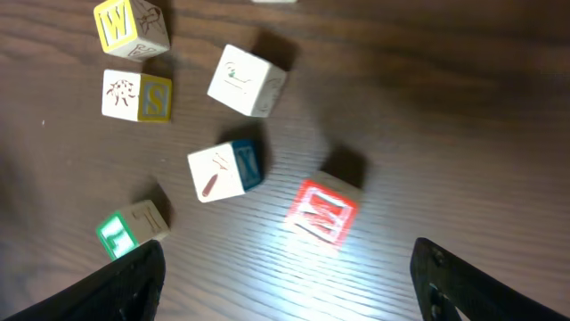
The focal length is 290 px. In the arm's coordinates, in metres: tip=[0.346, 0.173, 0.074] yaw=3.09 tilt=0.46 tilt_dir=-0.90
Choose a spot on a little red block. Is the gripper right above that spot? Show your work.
Little red block: at (322, 212)
Going straight down, the gripper lands at: (317, 218)
Error right in the image ≈ 0.003 m
Error up in the image ≈ 0.003 m
Image right, in the arm's axes = (cos(yaw), sin(yaw)) = (cos(3.09), sin(3.09)) = (-0.999, 0.052)
Image up, in the arm's axes = (-sin(yaw), cos(yaw)) = (-0.052, -0.999)
Move = error right × image right + error up × image up = 0.003 × (-0.999, 0.052) + 0.003 × (-0.052, -0.999) = (-0.003, -0.003) m
New position = tip + move = (0.346, 0.173) + (-0.003, -0.003) = (0.343, 0.170) m
Length of the move = √((-0.003)² + (-0.003)²) = 0.004 m
Lined up (within 0.02 m)? 0.004 < 0.02, so yes
